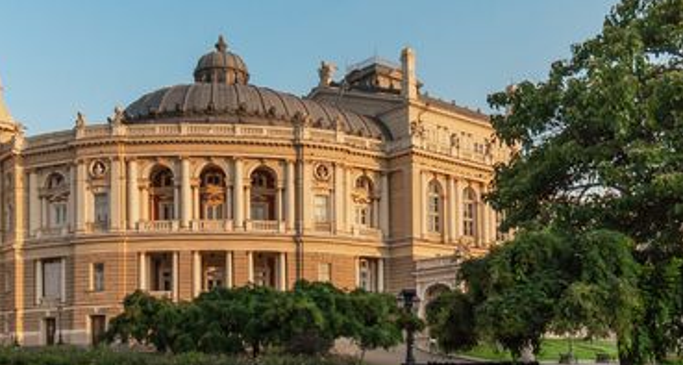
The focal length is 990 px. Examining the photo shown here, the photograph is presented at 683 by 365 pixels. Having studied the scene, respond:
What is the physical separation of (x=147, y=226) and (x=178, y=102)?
12.7m

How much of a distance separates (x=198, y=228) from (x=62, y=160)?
1192 centimetres

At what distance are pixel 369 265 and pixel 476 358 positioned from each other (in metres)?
25.5

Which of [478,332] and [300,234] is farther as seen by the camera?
[300,234]

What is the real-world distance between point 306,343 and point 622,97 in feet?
71.1

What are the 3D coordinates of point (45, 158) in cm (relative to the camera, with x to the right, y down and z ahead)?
(-2219, -180, 7360)

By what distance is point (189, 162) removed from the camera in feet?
235

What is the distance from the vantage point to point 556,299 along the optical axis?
24.0 m

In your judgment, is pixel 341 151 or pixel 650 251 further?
pixel 341 151

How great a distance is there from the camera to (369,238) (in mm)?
76859

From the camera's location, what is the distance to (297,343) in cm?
4339

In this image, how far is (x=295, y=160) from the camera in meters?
73.4

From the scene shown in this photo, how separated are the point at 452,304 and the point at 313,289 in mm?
17609

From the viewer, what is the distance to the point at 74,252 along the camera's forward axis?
232ft

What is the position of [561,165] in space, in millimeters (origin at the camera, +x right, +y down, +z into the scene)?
(6309, -478, 28461)

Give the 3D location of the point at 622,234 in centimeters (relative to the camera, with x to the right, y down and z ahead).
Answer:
(714, 131, 2526)

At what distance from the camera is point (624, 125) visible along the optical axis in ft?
84.4

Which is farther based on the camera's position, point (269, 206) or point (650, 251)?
point (269, 206)

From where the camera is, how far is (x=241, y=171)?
237 ft

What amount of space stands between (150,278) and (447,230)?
78.8 feet

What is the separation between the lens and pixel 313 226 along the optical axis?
2906 inches
